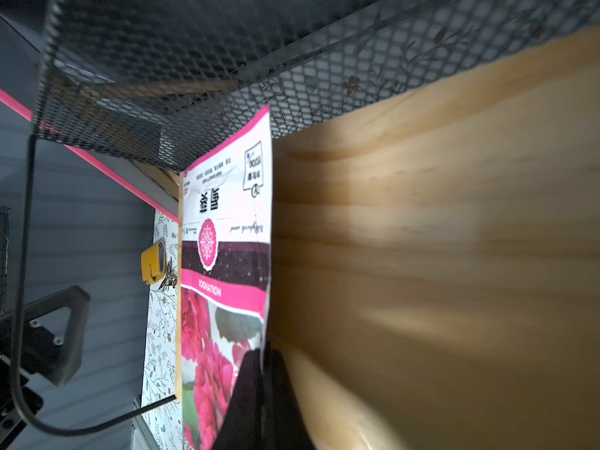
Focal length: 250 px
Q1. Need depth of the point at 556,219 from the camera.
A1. Roughly 6.2 centimeters.

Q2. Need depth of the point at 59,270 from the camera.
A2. Roughly 47.9 centimeters.

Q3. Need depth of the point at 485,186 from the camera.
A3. Roughly 6.8 centimeters.

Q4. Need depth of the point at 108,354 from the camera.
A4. Roughly 57.8 centimeters.

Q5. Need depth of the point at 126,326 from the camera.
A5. Roughly 60.3 centimeters.

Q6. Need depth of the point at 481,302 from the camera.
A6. Roughly 6.8 centimeters.

